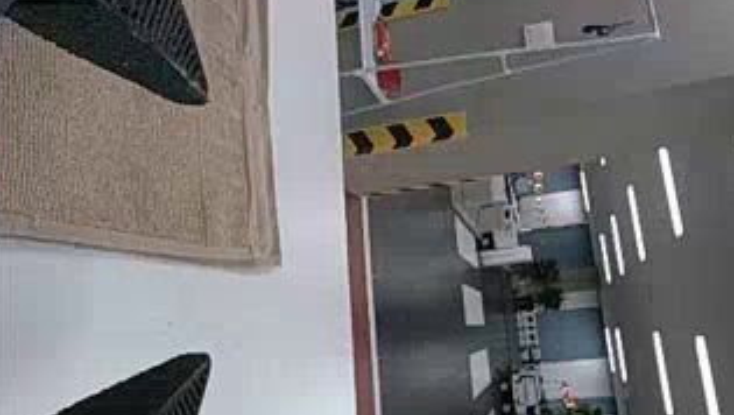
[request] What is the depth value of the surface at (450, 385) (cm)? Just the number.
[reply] 505.8
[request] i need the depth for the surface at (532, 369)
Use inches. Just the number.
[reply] 451.5
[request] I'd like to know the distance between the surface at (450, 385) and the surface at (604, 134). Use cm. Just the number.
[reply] 347.7
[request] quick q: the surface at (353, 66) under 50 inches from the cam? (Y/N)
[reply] N
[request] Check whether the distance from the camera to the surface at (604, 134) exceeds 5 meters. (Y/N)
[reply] N
